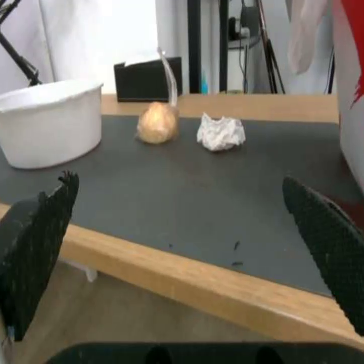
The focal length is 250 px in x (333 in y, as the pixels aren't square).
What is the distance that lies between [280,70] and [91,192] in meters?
2.836

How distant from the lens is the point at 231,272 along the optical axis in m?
0.238

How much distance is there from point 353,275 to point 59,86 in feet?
2.118

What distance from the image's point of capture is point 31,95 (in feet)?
1.815

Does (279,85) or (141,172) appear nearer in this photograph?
(141,172)

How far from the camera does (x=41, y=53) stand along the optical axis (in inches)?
42.00

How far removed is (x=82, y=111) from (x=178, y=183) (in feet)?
0.718

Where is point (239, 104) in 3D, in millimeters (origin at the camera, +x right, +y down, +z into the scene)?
(155, -161, 691)

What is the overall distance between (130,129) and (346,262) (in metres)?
0.543

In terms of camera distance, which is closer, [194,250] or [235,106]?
[194,250]

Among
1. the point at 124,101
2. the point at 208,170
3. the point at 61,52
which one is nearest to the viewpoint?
the point at 208,170

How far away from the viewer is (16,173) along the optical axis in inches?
16.49

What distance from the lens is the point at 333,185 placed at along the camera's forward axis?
0.340m

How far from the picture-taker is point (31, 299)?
8.1 centimetres

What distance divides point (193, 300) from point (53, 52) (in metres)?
1.149

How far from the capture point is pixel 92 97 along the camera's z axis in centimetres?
46.2

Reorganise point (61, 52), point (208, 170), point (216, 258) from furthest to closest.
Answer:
point (61, 52) → point (208, 170) → point (216, 258)

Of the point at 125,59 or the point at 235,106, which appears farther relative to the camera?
the point at 125,59

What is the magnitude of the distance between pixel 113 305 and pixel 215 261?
1.046 m

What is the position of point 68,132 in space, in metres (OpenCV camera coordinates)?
(-0.207, -0.068, 0.430)

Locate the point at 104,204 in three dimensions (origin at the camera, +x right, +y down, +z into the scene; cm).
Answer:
(-10.8, 2.4, 33.6)

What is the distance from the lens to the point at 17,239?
0.247 ft

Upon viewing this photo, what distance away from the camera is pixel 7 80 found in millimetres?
1189
